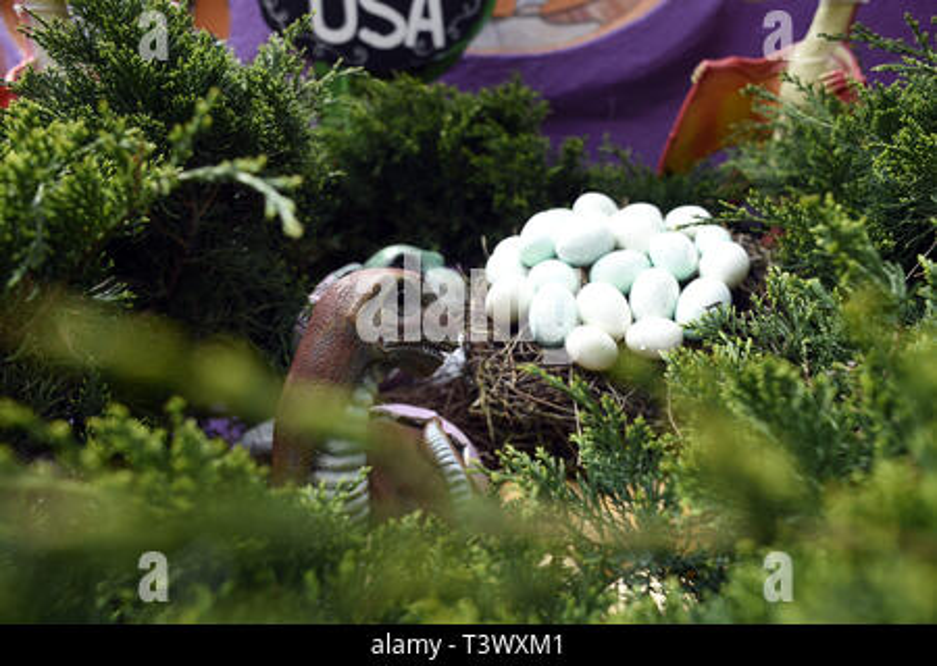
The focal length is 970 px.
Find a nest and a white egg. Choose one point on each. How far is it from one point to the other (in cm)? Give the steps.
Nest: at (532, 396), depth ≈ 94.7 cm
White egg: at (552, 315), depth ≈ 93.8 cm
Offset across the image ≈ 8.1 cm
Depth offset = 94.7 − 93.8 = 0.9 cm
Distance = √(offset across the image² + depth offset²) = √(8.1² + 0.9²) = 8.1 cm
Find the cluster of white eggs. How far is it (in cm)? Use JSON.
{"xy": [613, 277], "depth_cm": 95.7}
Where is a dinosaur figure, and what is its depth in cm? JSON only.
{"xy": [359, 375], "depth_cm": 76.2}
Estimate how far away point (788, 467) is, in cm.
52.7
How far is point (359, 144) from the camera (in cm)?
111.3
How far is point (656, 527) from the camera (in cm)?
59.8
